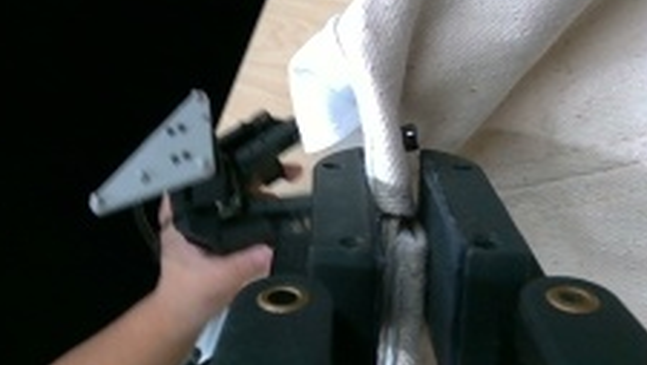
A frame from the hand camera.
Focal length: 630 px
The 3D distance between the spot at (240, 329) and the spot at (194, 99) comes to 12.7 in.
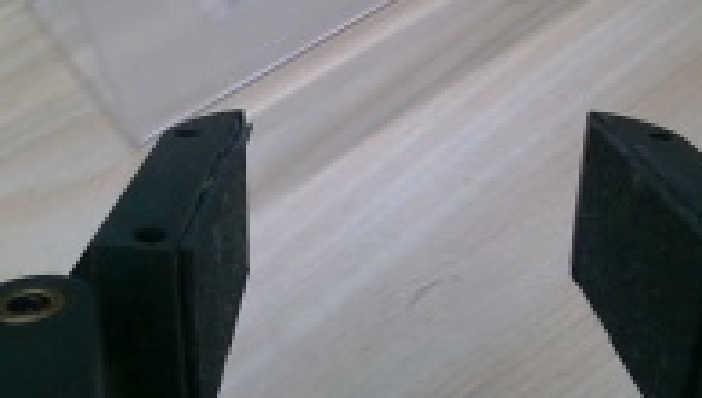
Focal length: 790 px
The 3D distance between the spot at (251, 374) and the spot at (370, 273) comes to 1.3 in.
